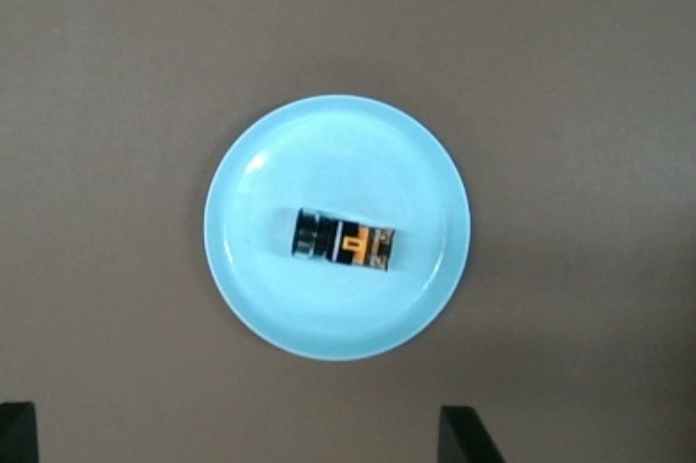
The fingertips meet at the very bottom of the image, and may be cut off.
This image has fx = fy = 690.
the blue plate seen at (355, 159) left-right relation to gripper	Right.
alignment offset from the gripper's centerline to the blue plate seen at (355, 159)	6 centimetres to the right and 5 centimetres up.
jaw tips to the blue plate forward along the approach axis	33 centimetres.
